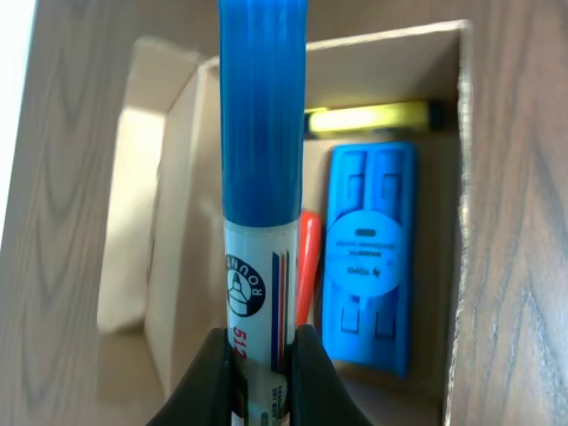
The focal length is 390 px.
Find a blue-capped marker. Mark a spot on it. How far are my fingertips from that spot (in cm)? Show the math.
Where the fingertips would meet: pixel (249, 349), depth: about 9.5 cm
Blue-capped marker: pixel (263, 24), depth: about 6.1 cm
Forward = object depth - fingertip depth = 6.1 - 9.5 = -3.4 cm
Right of the fingertips: about 0.3 cm
Down from the fingertips: about -6.4 cm
Distance = sqrt(forward^2 + right^2 + down^2) = sqrt((-3.4)^2 + 0.3^2 + (-6.4)^2) = 7.3 cm
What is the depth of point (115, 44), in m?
0.41
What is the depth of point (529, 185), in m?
0.23
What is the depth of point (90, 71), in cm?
42.4
